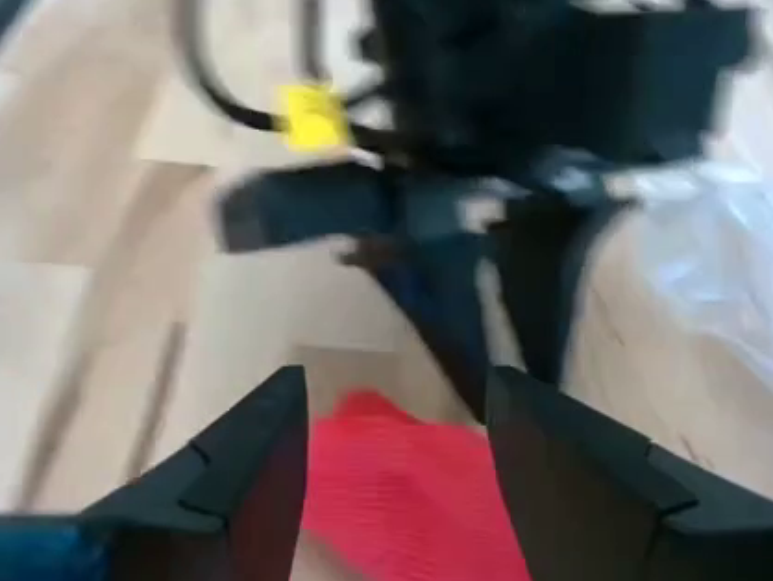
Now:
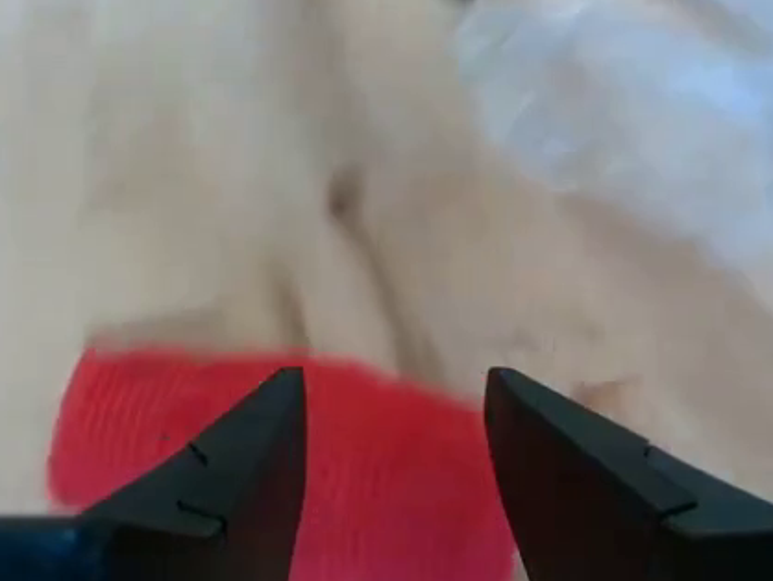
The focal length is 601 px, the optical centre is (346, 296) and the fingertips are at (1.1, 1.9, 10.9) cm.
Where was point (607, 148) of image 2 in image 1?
[749, 305]
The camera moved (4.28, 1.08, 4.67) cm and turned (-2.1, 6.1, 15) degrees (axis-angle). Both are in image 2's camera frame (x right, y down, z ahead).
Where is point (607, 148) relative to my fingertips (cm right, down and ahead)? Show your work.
Same point in image 1: (749, 305)
Lens distortion: small
Corrected for the turn = (749, 305) rotated by (2.1, -6.1, -15) degrees = (651, 193)
Disparity in y = 193 - 148 = 45 px
Pixels from centre = 193 - 296 = -103 px
Depth = (focal length · move down - pixels from centre · move ahead) / disparity = (601 · 1.08 - (-103) · 4.67) / 45 = (649.08 - (-481.01)) / 45 = 1130.09 / 45 = 25.1 cm
Right of the camera = (x - centre x) · depth / focal length = (607 - 346) · 25.1 / 601 = 10.9 cm
Down from the camera = (y - centre y) · depth / focal length = (148 - 296) · 25.1 / 601 = -6.2 cm
From the fingertips = (right, down, depth) - fingertips = (10.9, -6.2, 25.1) - (1.1, 1.9, 10.9) = (9.8, -8.1, 14.2) cm
Would closing now pinch that exact spot? no
